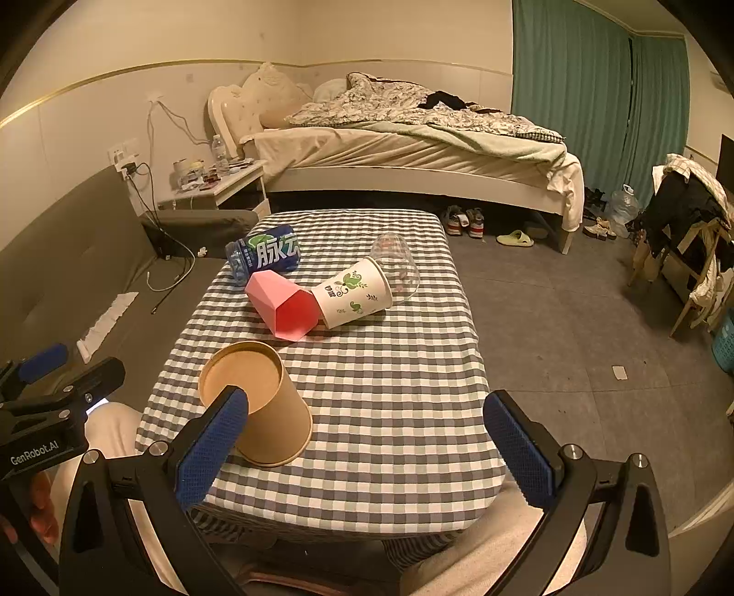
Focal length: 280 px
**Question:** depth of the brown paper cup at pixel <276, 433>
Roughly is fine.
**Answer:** 0.20 m

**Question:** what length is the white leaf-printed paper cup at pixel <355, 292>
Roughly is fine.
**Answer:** 0.08 m

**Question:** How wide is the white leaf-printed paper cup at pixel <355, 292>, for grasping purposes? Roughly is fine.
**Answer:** 0.06 m

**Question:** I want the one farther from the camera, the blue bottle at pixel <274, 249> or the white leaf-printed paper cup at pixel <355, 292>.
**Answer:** the blue bottle

